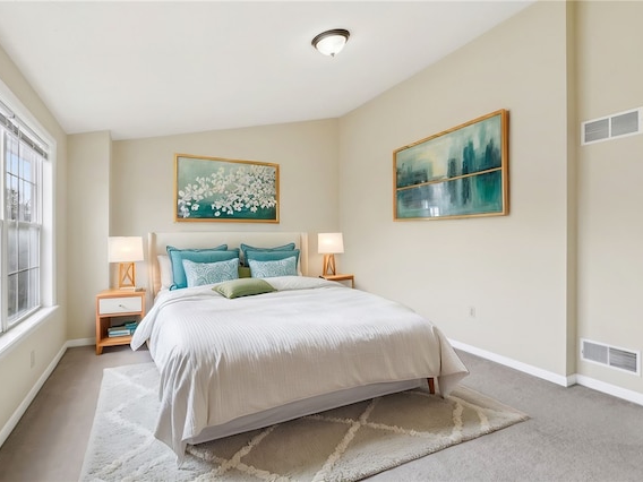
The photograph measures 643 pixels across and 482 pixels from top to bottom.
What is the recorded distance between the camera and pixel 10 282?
2.48 metres

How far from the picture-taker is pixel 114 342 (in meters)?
3.59

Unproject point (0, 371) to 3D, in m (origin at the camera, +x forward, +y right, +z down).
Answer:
(1.97, -1.76, 0.72)

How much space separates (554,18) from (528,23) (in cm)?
22

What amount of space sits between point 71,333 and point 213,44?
319cm

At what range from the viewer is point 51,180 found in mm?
3145

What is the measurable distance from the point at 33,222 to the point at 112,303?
1.05 m

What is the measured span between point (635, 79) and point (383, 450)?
113 inches

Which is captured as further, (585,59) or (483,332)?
(483,332)

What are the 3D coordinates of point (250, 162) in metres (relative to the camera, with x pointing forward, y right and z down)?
(4.70, -0.92, -1.03)

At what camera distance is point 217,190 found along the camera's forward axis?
453 centimetres

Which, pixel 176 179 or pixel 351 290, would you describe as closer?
pixel 351 290

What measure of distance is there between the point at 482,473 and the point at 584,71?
281 cm

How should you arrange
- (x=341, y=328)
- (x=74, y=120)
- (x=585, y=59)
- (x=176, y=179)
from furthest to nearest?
(x=176, y=179) > (x=74, y=120) > (x=585, y=59) > (x=341, y=328)

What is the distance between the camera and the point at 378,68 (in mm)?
3668

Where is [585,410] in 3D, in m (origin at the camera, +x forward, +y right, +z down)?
(2.33, 1.71, 1.09)

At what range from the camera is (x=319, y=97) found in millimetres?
4211

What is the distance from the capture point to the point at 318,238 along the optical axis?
4851 mm

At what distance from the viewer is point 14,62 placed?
7.41ft

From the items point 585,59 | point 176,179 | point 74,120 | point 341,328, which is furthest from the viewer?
point 176,179

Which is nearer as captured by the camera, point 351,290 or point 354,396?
point 354,396

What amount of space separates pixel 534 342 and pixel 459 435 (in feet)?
4.39

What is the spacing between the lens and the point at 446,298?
3.72 meters
